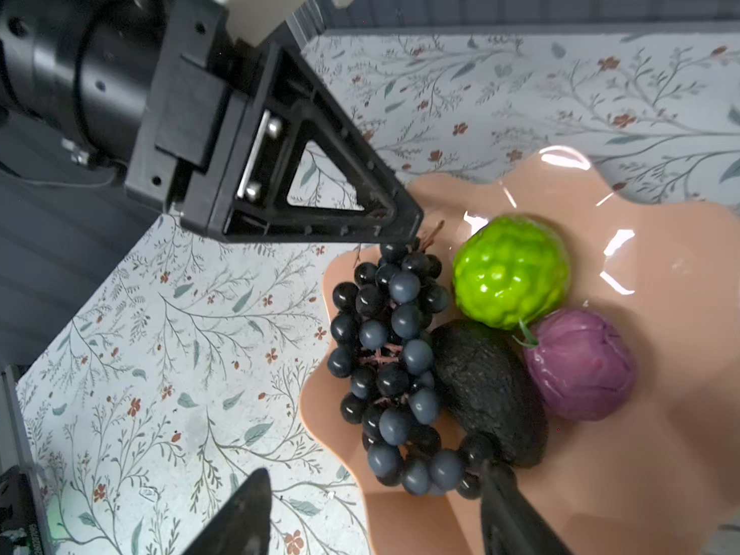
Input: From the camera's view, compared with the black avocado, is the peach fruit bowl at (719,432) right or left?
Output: right
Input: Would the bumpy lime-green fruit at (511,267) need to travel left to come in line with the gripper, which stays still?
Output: yes
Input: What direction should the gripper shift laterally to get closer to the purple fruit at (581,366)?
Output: right
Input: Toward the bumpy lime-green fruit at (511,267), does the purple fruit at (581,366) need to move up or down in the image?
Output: up
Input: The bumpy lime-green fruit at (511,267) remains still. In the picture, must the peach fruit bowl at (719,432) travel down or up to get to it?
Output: up
